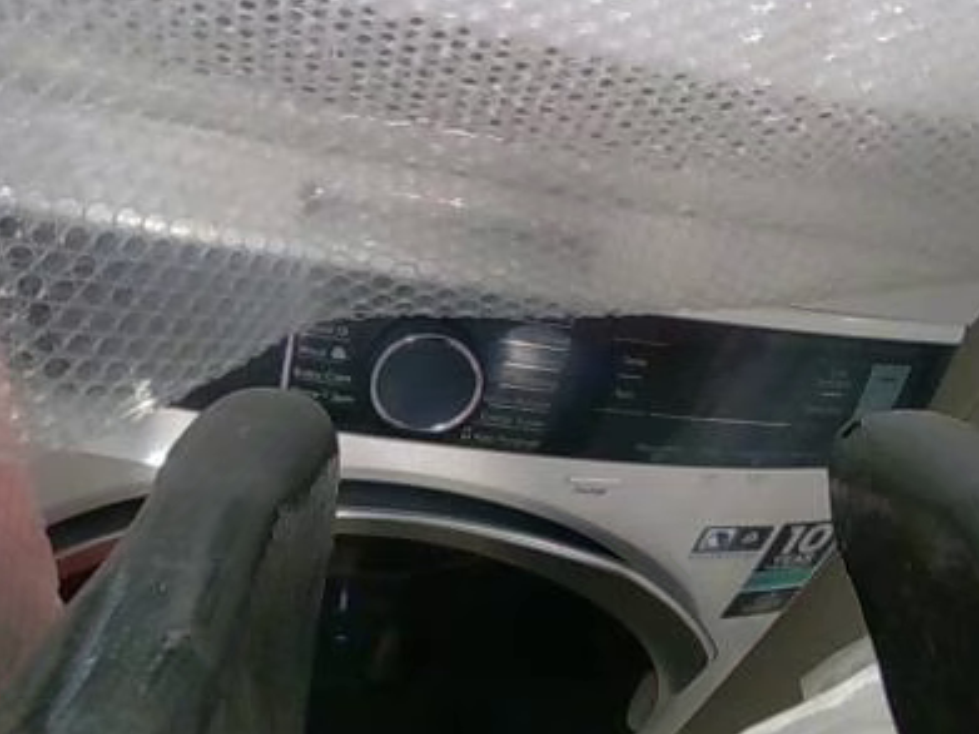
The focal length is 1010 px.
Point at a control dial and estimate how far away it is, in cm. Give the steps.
Pixel: (426, 382)
Endpoints: (371, 382), (481, 382)
Span in the image = 481 - 371 = 110 px
Real span ~ 5.1 cm
Depth = focal length * real span / span in the image = 1010 * 5.1 / 110 = 46.8 cm
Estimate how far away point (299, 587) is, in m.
0.081
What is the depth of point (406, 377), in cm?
45.8
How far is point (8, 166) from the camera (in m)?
0.331
